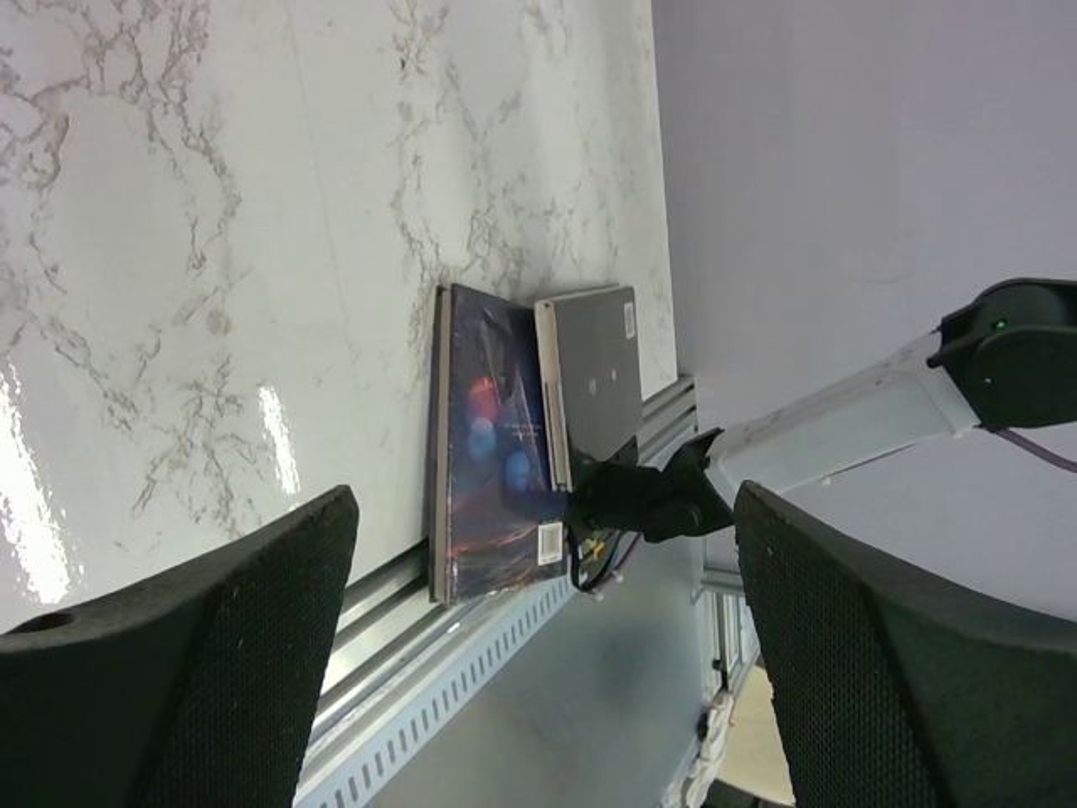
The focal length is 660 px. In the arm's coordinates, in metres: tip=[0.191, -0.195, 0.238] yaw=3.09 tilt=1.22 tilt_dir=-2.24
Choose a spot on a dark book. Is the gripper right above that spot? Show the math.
Dark book: pixel (495, 500)
Where the gripper would land: (79, 452)
Error right in the picture ≈ 0.256 m
Error up in the picture ≈ -0.051 m
Picture right, in the arm's axes = (cos(yaw), sin(yaw)) = (cos(3.09), sin(3.09)) = (-0.999, 0.052)
Picture up, in the arm's axes = (-sin(yaw), cos(yaw)) = (-0.052, -0.999)
Move = error right · picture right + error up · picture up = 0.256 · (-0.999, 0.052) + (-0.051) · (-0.052, -0.999) = (-0.253, 0.064) m
Target = tip + move = (0.191, -0.195) + (-0.253, 0.064) = (-0.062, -0.131) m
Distance to move = √((-0.253)² + 0.064²) = 0.261 m
Lined up (within 0.02 m)? 0.261 ≥ 0.02, so no
